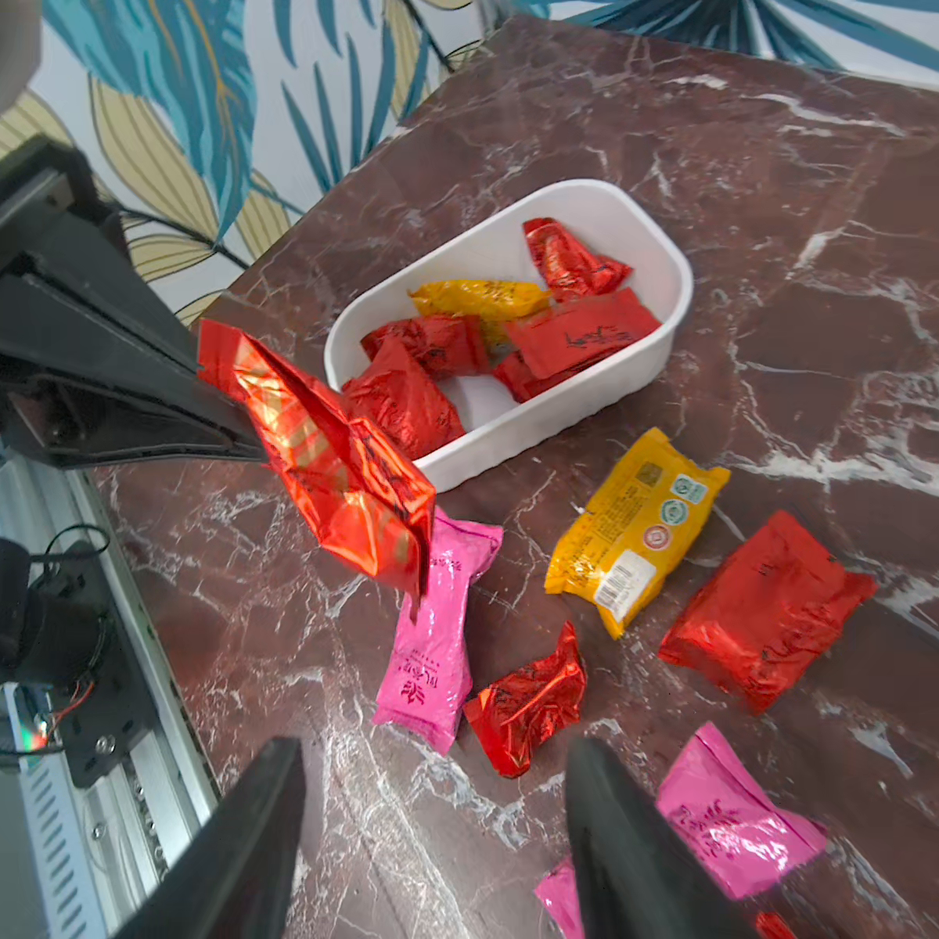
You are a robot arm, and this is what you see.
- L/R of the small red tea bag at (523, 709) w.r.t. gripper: right
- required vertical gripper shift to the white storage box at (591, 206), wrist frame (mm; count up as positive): +71
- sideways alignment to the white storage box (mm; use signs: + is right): +118
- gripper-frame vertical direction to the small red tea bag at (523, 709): down
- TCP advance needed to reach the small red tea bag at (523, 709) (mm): 134
